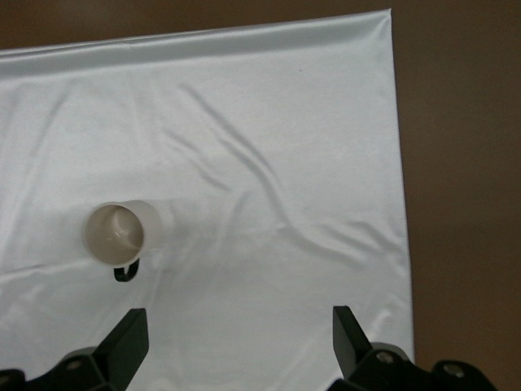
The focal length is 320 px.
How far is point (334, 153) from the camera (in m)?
0.515
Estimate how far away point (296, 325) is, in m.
0.539
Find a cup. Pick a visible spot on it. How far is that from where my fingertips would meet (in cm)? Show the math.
Where the fingertips would meet: pixel (241, 311), depth ≈ 16.4 cm
Cup: pixel (120, 230), depth ≈ 52.7 cm
Ahead = object depth − fingertip depth = 52.7 − 16.4 = 36.3 cm
Right of the fingertips ≈ -22.8 cm
Down from the fingertips ≈ -0.4 cm
Total distance = √(ahead² + right² + down²) = √(36.3² + (-22.8)² + (-0.4)²) = 42.9 cm
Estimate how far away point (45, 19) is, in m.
0.506
